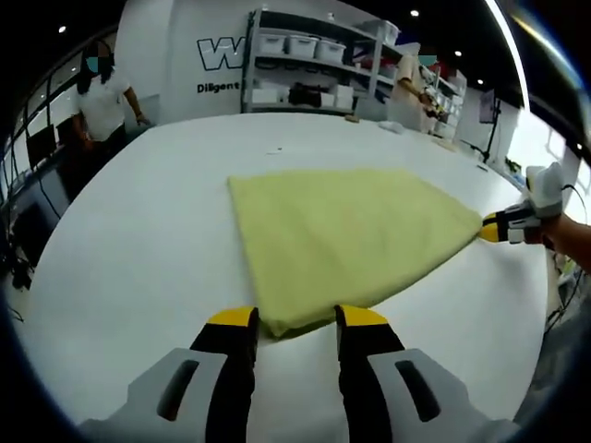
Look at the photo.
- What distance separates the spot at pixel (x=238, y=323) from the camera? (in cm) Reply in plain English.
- From the lens, the spot at pixel (x=238, y=323) is about 8.5 cm away.
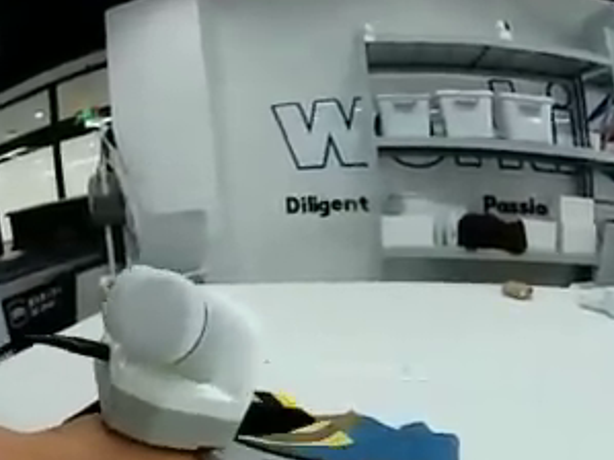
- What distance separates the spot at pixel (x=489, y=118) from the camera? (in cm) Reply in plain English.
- From the lens, the spot at pixel (x=489, y=118) is about 200.9 cm away.
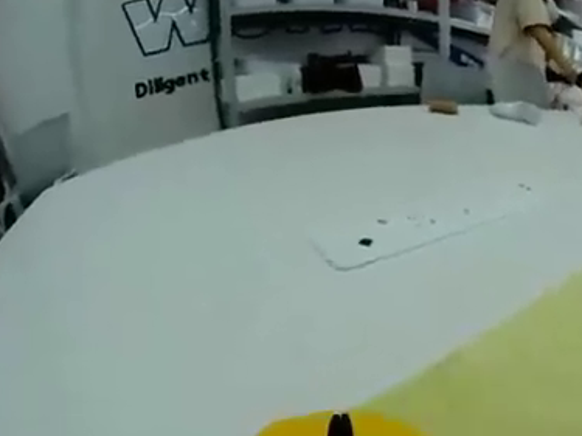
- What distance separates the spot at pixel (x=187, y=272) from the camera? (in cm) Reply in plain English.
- From the lens, the spot at pixel (x=187, y=272) is about 23.4 cm away.
